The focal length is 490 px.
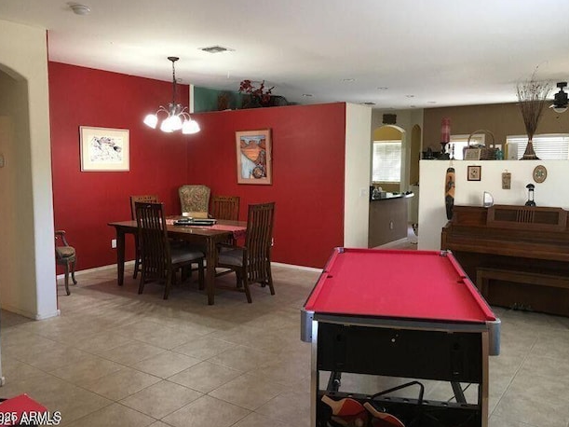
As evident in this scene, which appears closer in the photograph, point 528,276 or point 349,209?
point 528,276

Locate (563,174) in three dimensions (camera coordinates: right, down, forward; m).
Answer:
(2.75, -0.38, 4.80)

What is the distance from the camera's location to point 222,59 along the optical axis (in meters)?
5.53

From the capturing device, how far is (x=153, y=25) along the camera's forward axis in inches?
163

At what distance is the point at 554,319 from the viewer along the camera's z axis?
14.8ft

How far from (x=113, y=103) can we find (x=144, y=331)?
11.4ft

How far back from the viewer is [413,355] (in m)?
2.09

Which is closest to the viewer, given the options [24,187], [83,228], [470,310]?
[470,310]

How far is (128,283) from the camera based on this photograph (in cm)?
574

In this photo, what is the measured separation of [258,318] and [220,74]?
3493mm

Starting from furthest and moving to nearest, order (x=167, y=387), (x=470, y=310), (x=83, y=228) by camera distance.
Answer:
(x=83, y=228), (x=167, y=387), (x=470, y=310)

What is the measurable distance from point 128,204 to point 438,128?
6964 millimetres

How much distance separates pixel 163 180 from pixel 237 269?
2.78m

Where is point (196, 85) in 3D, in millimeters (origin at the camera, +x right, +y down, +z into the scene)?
(-1350, -1954, 7455)

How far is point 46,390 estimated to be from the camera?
3064 millimetres

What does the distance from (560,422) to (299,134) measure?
4.55 meters

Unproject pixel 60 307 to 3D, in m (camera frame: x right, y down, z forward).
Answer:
(-2.20, 0.92, 4.80)

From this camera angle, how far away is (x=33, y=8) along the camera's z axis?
12.1ft

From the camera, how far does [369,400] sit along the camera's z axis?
224 centimetres

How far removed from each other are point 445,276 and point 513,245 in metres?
1.80

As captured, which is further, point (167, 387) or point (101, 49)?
point (101, 49)

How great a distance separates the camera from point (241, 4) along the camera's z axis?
11.7ft

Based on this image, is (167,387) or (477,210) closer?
(167,387)
